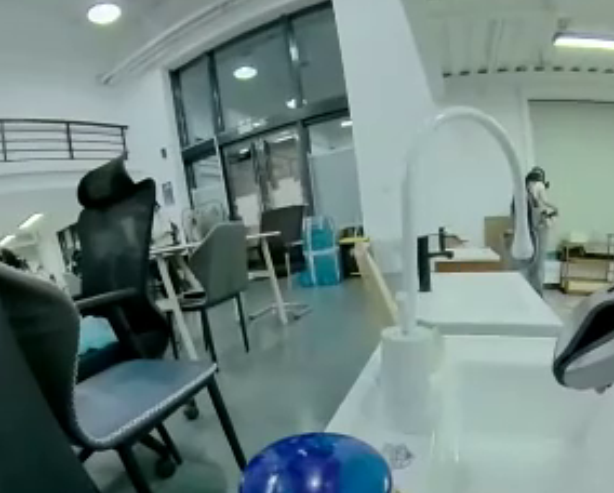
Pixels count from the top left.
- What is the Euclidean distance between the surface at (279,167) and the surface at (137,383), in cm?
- 519.9 centimeters.
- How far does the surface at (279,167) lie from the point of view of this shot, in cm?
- 562.2 centimeters.
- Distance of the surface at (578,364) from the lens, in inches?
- 7.5 inches.
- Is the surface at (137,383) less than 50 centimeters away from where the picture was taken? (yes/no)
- No.
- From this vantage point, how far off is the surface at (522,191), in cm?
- 40.6 centimeters.
